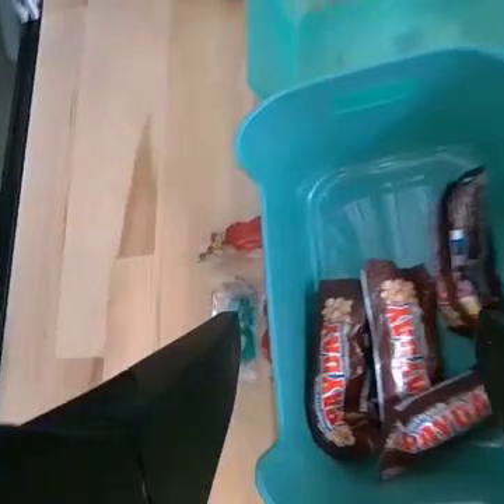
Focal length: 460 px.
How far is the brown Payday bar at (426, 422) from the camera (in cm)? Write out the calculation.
Real size ≈ 2.4 cm
Endpoints: (412, 398), (440, 444)
Size in the image = √((440 - 412)² + (444 - 398)²) = 54 px
Distance = focal length × real size / size in the image = 460 × 2.4 / 54 = 20.4 cm
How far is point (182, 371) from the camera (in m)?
0.073
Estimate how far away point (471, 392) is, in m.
0.218
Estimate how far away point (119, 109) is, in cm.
36.6
